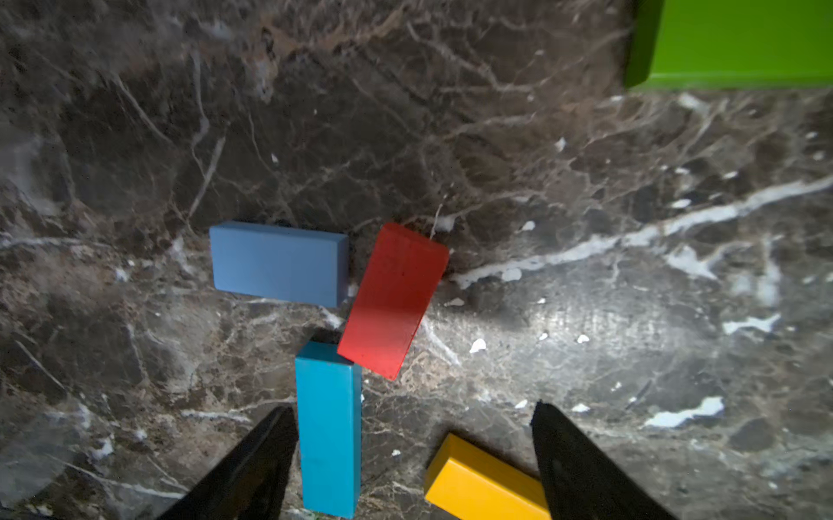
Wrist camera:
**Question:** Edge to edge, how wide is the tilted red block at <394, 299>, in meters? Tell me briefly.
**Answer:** 0.029 meters

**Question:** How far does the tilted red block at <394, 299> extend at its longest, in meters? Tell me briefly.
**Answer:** Probably 0.064 meters.

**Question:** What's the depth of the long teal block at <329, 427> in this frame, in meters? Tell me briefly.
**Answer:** Close to 0.147 meters.

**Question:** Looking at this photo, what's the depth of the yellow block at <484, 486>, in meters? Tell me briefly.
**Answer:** Its depth is about 0.140 meters.

